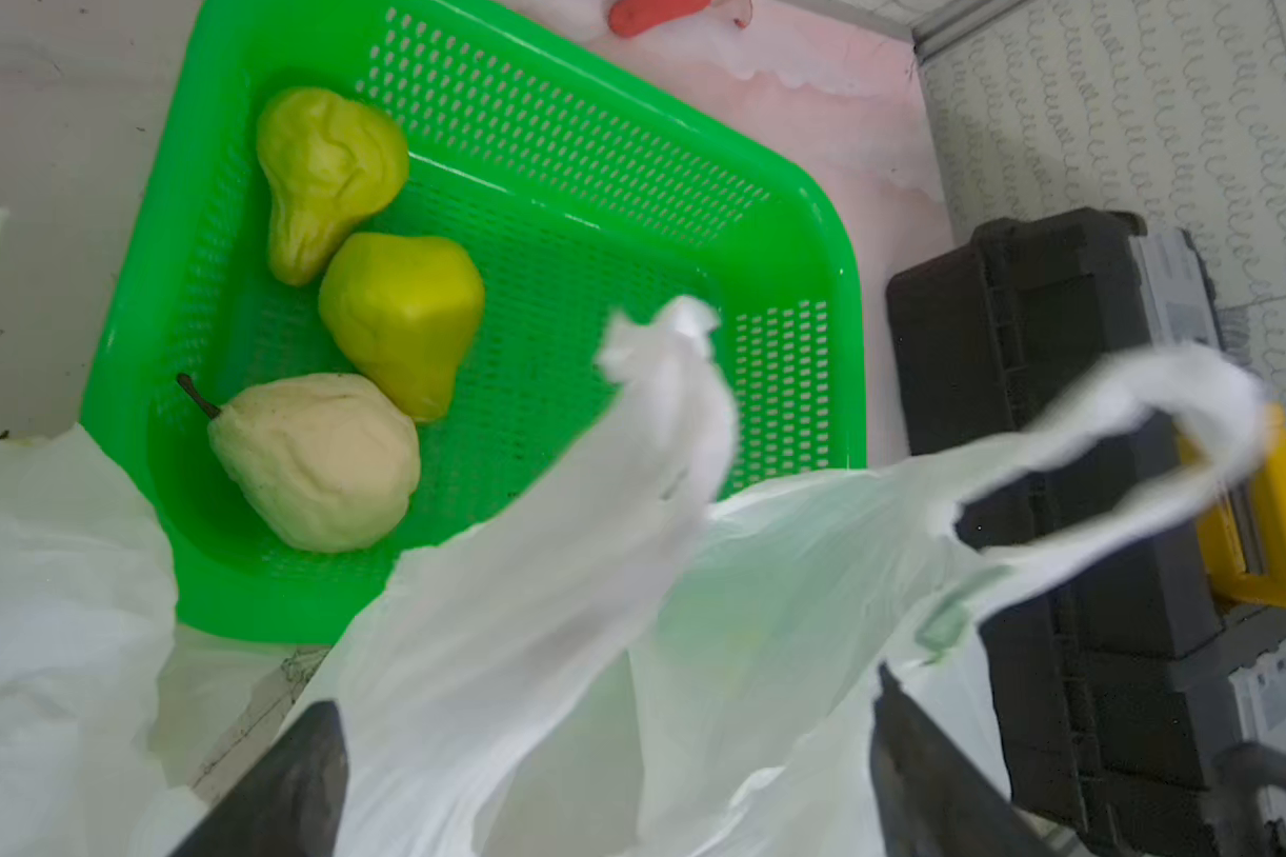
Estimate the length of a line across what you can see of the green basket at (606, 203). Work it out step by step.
Actual size ~ 32.8 cm
Edge pixels: (93, 362), (751, 141)
Size in the image = sqrt((751 - 93)**2 + (362 - 141)**2) = 694 px
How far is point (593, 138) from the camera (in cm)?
39.3
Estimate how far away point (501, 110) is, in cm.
37.4
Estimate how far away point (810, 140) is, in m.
0.61
